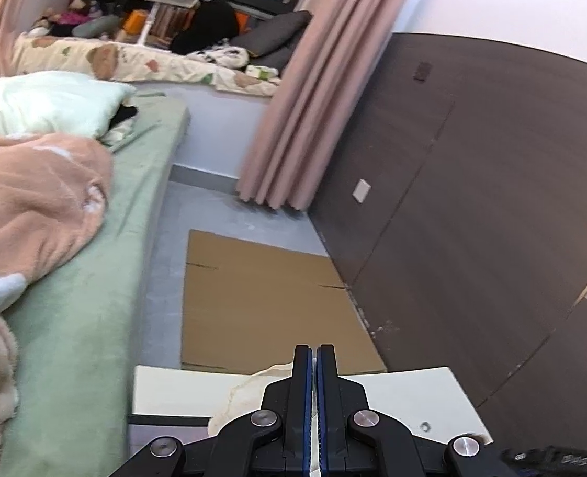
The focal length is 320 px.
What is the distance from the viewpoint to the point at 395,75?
1.350m

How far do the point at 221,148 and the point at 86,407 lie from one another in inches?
61.33

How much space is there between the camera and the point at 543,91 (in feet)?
2.118

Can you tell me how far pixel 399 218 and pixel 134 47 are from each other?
1.455 meters

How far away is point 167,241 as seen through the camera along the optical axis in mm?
1195

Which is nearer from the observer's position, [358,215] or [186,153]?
[358,215]

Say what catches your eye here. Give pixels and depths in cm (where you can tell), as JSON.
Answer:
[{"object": "pale gauze pouch", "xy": [243, 397]}, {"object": "dark wood wall", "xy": [519, 247], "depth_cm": 68.1}]

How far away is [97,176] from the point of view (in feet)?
1.422

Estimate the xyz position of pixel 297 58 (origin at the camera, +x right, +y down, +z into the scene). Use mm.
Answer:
(7, -839, 1329)

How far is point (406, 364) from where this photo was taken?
3.107 ft

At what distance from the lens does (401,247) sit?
1111mm

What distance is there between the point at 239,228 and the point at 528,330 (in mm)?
1237

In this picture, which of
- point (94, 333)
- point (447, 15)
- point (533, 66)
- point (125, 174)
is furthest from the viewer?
point (447, 15)

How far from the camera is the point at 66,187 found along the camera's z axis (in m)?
0.373

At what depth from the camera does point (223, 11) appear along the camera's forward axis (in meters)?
1.568

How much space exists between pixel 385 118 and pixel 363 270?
0.701m

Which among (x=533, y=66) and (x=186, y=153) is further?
(x=186, y=153)

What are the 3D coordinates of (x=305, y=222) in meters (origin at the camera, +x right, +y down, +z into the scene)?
(0.066, -0.093, 1.827)
